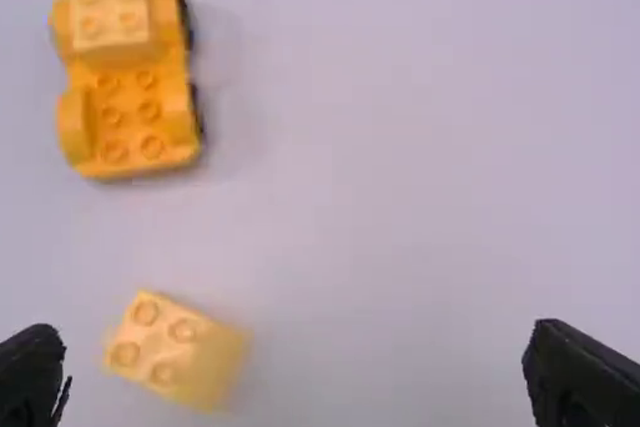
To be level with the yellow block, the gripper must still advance six centimetres.
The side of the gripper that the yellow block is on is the left.
